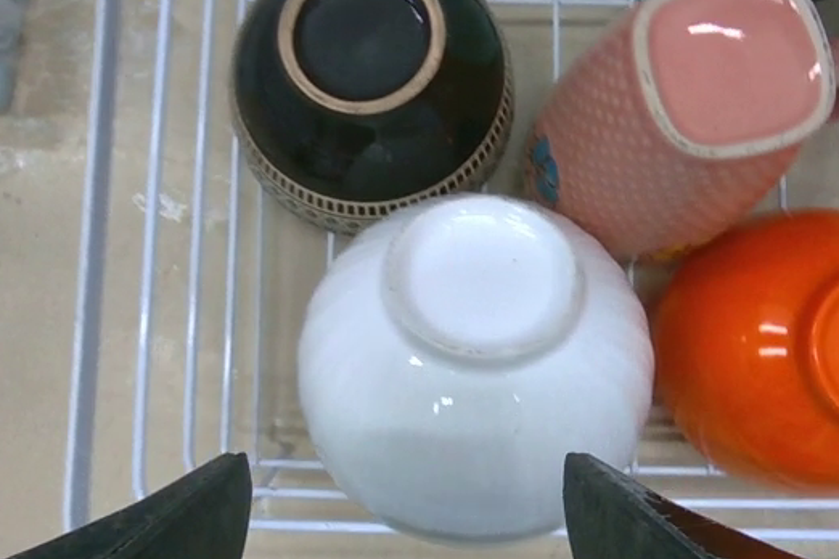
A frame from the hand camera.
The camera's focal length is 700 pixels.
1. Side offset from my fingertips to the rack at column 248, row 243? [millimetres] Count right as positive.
-69
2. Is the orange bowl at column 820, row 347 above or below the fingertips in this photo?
Above.
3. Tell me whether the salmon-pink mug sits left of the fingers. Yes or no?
No.
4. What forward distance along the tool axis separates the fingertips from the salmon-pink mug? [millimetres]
74
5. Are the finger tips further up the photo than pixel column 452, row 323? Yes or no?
No.
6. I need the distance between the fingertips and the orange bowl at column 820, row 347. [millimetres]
144
